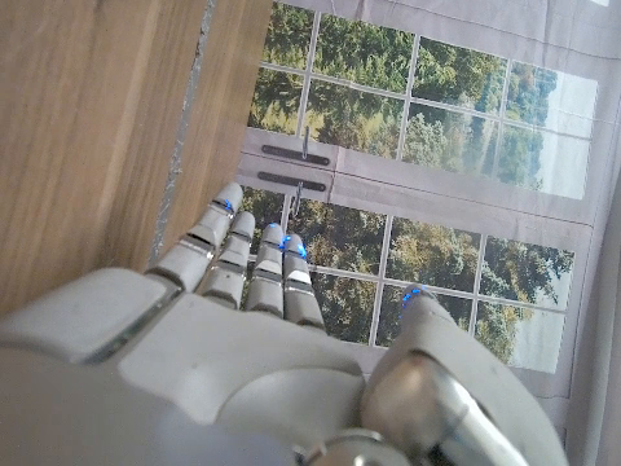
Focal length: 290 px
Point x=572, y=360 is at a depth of 58.2 centimeters.
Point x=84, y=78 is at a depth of 14.2 centimeters.
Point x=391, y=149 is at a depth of 56.1 centimeters.
